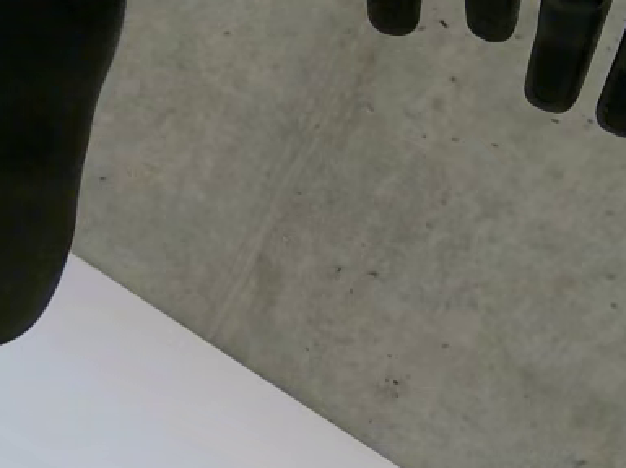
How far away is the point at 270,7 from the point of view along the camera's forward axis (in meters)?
0.70

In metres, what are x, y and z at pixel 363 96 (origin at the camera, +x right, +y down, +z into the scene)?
(0.054, -0.143, 0.673)

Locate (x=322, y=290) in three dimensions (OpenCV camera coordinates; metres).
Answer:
(0.012, 0.061, 0.697)

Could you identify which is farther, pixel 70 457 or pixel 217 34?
pixel 217 34

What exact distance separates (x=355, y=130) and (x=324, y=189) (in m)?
0.07

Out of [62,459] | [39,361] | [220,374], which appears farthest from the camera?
[220,374]

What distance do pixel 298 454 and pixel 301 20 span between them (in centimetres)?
44.6

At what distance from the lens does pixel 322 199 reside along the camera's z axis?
693 millimetres

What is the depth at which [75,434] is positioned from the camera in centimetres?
50.3

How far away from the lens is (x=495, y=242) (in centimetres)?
63.1

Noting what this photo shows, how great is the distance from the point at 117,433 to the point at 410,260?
1.056 ft

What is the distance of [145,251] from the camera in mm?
773

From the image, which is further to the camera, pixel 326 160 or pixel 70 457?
pixel 326 160

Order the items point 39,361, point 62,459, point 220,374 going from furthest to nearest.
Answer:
point 220,374
point 39,361
point 62,459

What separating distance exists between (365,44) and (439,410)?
38.9 cm

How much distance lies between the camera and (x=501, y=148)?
625mm

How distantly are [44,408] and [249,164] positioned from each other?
329 mm

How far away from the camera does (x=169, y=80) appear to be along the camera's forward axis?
0.75m

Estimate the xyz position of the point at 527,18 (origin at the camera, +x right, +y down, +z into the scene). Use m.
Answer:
(0.208, -0.208, 0.611)

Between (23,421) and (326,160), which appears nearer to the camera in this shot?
(23,421)

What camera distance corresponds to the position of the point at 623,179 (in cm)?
58.6

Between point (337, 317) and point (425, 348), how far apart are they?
0.10 metres

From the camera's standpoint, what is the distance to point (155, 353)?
0.67 meters
